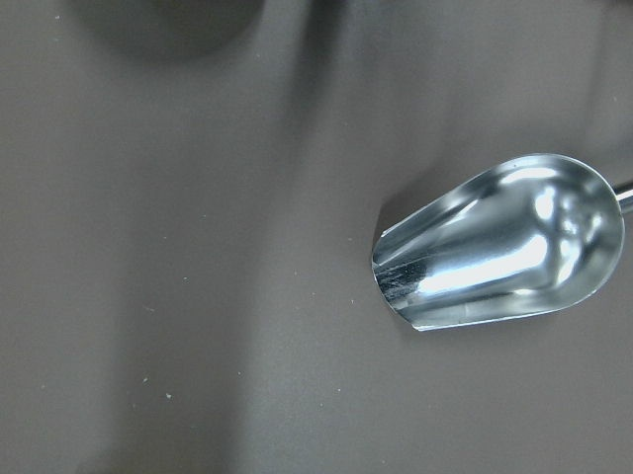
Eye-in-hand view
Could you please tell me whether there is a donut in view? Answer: No, there isn't.
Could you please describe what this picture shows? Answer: A shiny, empty metal scoop lies on a plain grey surface scattered with a few tiny specks, with some dark shadows across it.
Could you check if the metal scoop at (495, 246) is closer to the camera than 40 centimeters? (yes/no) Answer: yes
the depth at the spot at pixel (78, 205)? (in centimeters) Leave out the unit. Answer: 30.3
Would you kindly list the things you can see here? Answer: A metal scoop, a grey surface, small specks
